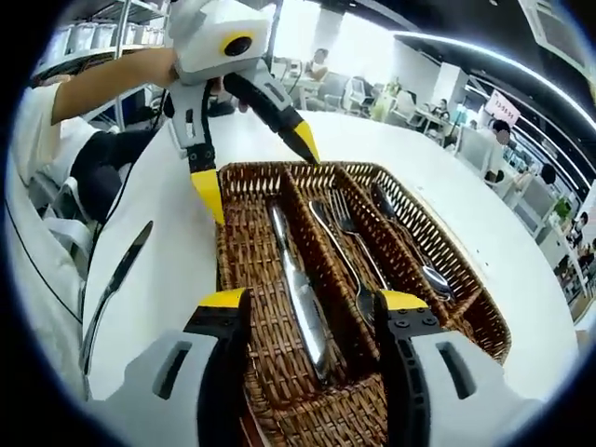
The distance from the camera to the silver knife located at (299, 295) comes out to 17.0cm.
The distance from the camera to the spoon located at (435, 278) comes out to 18.5cm.
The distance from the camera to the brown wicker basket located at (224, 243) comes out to 14.5cm.
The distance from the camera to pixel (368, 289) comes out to 18.5cm.
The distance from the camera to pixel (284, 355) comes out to 12.5cm.
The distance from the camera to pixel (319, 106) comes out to 244.9cm.
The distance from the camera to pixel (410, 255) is 17.7cm.
